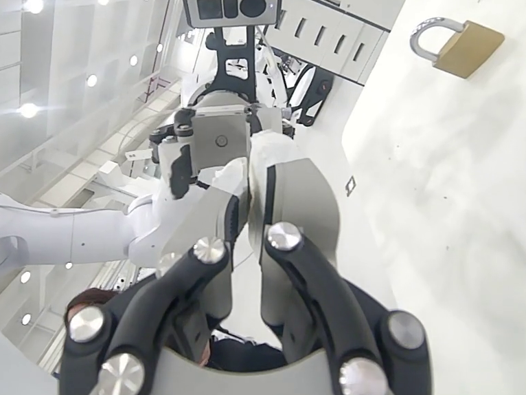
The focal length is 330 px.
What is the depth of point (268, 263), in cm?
9.2
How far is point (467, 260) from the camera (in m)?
0.218
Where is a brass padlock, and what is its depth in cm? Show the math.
Pixel: (473, 43)
Edge pixels: (444, 71), (462, 23)
Size in the image = √((462 − 444)² + (71 − 23)²) = 51 px
Physical size ≈ 4.0 cm
Distance = focal length × physical size ÷ size in the image = 330 × 4.0 ÷ 51 = 25.9 cm
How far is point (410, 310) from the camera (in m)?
0.256
